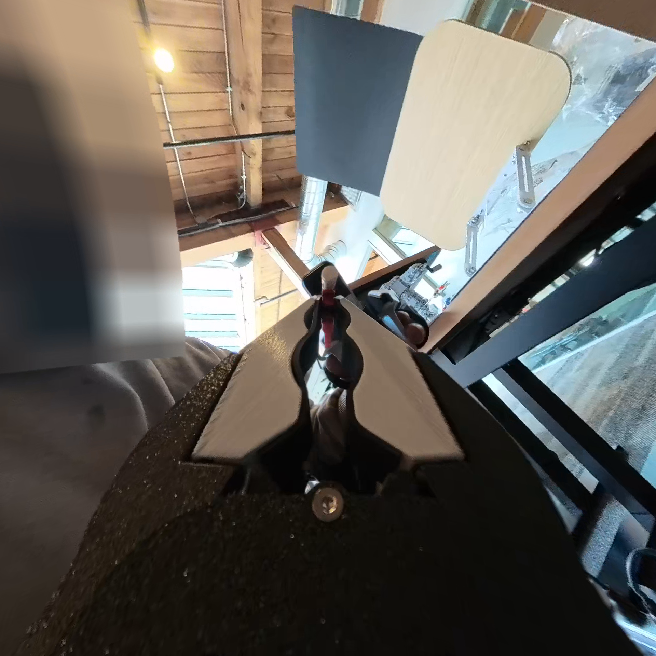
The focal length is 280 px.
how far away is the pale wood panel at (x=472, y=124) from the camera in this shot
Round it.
Approx. 0.47 metres
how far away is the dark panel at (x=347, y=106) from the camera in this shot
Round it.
Approx. 0.58 metres
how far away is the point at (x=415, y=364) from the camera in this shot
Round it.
Approx. 0.09 metres
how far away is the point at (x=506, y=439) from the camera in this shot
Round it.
Approx. 0.07 metres
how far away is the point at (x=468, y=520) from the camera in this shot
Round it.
Approx. 0.05 metres
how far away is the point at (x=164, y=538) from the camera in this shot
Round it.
Approx. 0.05 metres
